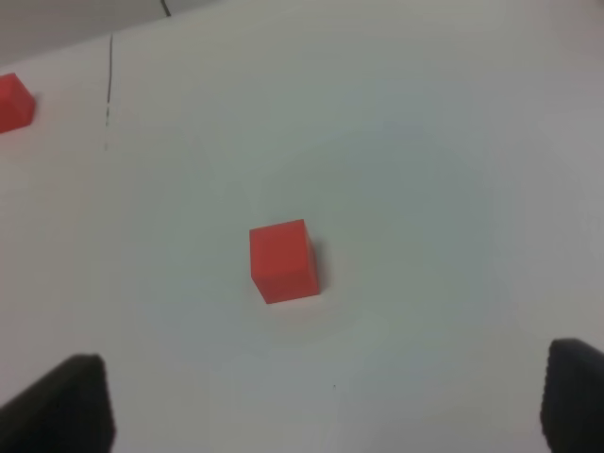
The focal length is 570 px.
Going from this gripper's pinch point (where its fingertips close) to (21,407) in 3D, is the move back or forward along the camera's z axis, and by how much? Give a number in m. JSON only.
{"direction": "back", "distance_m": 0.026}

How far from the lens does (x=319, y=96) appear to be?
0.565 metres

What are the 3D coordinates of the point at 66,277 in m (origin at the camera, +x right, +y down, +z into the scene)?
(-0.193, 0.039, 0.473)

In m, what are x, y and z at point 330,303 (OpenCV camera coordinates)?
(0.023, 0.053, 0.415)

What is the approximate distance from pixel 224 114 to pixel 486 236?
0.945 ft

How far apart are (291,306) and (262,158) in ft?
0.536

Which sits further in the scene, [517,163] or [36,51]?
[36,51]

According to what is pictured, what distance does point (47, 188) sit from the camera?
54.7 cm

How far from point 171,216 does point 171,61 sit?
0.774ft

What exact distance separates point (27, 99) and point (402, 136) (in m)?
0.410

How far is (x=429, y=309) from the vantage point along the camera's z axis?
1.300 feet

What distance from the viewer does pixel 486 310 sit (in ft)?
1.271

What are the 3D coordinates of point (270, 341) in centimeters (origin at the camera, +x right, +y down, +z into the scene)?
(-2.1, 7.9, 40.5)

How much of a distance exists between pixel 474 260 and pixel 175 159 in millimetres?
292

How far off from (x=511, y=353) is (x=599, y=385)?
11.24 inches

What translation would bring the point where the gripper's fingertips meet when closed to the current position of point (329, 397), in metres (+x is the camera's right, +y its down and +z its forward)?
(0.015, 0.078, 0.251)

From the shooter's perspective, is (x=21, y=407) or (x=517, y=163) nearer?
(x=21, y=407)

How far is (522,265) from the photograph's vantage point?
403 millimetres

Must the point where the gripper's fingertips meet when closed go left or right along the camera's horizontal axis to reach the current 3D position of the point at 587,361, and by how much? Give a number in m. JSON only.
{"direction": "right", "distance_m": 0.047}

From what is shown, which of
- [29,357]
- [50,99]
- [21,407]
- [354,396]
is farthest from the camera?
[50,99]

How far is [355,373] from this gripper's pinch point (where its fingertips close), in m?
0.268

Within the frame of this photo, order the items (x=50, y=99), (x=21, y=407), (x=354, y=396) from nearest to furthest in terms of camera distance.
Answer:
(x=21, y=407)
(x=354, y=396)
(x=50, y=99)

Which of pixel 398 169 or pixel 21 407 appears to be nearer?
pixel 21 407

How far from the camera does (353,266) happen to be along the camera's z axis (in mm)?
431

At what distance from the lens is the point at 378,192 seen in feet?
1.546

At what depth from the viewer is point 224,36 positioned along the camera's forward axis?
2.176 feet

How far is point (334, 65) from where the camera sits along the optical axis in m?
0.591
